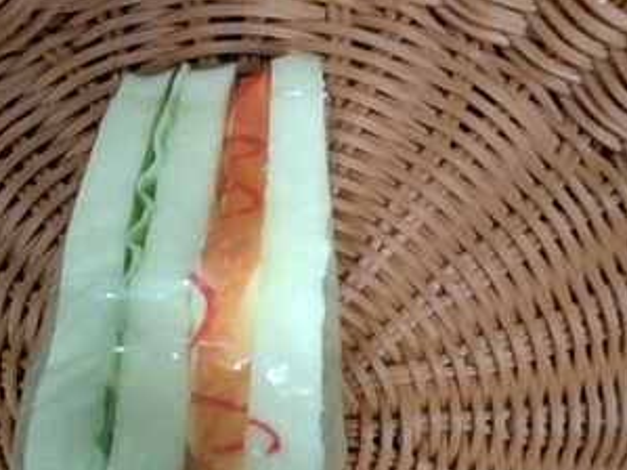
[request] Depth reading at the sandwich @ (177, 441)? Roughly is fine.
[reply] 13 cm
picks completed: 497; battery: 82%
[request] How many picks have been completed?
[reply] 497 picks
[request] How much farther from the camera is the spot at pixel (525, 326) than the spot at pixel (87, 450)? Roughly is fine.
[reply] 8 cm
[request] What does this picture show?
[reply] A wrapped sandwich with white bread and green and orange-red layers rests on a brown woven surface.
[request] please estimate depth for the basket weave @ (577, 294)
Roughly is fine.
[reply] 21 cm
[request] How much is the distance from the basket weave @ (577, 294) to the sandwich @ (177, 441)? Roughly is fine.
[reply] 12 cm
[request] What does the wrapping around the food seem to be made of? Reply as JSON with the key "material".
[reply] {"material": "clear plastic"}
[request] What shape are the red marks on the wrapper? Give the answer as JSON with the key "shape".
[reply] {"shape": "curved, squiggly lines"}
